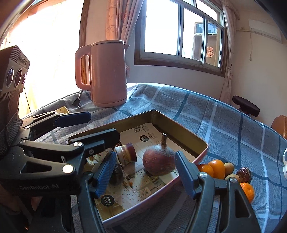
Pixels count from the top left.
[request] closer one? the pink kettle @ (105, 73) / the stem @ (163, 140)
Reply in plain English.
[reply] Of the pink kettle @ (105, 73) and the stem @ (163, 140), nearest the camera position is the stem.
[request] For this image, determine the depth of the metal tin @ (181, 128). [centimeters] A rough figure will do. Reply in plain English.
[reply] The estimated depth of the metal tin @ (181, 128) from the camera is 20 centimeters.
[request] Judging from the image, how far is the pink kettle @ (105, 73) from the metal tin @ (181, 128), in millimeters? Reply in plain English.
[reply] Between the pink kettle @ (105, 73) and the metal tin @ (181, 128), the distance is 283 millimeters.
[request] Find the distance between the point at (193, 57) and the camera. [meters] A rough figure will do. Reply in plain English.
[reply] Along the camera's viewing axis, the point at (193, 57) is 1.32 meters out.
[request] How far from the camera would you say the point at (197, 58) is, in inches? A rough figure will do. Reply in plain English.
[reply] The distance from the camera to the point at (197, 58) is 53 inches.
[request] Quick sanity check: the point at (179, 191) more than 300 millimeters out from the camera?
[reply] No.
